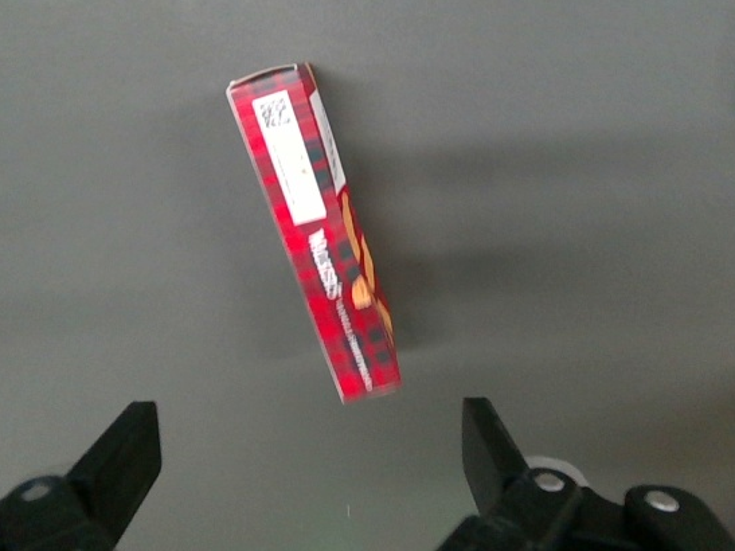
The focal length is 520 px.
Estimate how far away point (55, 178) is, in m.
0.40
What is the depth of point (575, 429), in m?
0.47
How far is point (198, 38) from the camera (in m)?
0.36
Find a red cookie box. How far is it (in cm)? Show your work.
Location: (313, 230)
Edge pixels: (265, 69), (374, 395)
Span in pixels = √((374 − 265)² + (395 − 69)²) = 344 px
Real span ≈ 21.7 cm
Distance from the camera = focal length × real span ÷ span in pixels = 520 × 21.7 ÷ 344 = 32.8 cm
